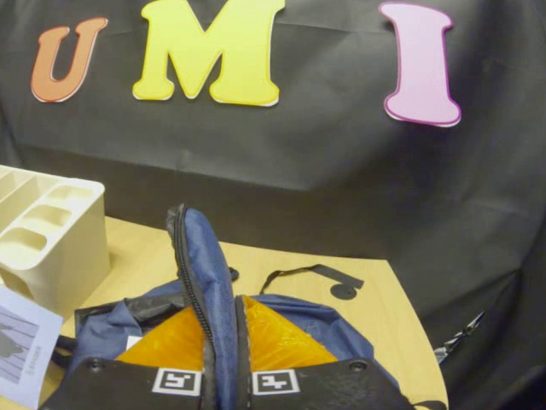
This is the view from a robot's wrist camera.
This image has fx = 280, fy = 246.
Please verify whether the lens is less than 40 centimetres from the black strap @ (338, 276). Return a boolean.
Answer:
False
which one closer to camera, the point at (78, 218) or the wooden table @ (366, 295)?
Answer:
Should be the point at (78, 218).
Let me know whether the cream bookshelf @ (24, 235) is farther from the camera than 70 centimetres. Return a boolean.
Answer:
False
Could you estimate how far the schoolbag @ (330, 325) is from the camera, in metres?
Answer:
0.378 metres or so.
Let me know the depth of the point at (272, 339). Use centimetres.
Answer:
Around 9.8 centimetres.
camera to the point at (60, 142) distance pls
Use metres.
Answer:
0.619 metres from the camera.
